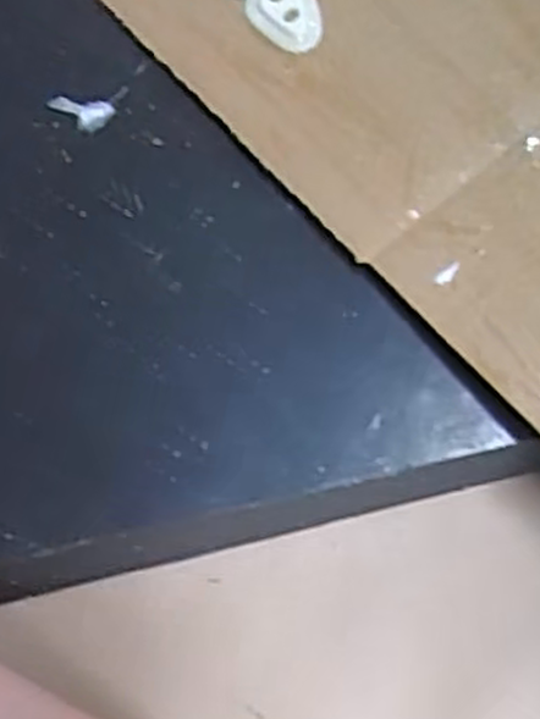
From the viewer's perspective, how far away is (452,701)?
0.204 meters

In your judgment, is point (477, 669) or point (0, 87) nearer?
point (477, 669)

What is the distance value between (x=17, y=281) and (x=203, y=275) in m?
0.040

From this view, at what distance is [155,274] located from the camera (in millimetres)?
211

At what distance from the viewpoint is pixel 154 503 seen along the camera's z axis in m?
0.196

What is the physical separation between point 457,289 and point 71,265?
0.084 meters

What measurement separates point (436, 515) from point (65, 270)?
0.324 feet

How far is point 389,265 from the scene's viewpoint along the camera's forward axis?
0.204 m

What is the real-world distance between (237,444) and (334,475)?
0.068 feet

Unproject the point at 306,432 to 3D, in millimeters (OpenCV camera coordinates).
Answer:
(8, 15, 200)

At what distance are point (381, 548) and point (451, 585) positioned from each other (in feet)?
0.056

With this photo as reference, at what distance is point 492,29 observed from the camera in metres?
0.220

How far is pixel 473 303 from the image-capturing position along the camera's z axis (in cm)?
19.8

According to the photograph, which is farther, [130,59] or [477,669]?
[130,59]

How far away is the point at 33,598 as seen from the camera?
0.213 metres

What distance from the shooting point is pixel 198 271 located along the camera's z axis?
211 mm

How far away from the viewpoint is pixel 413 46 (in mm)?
219

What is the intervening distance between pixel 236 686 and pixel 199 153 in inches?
4.62

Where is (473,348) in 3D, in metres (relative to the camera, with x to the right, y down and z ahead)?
(0.042, -0.002, 0.195)

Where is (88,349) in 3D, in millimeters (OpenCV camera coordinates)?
(-38, -2, 207)
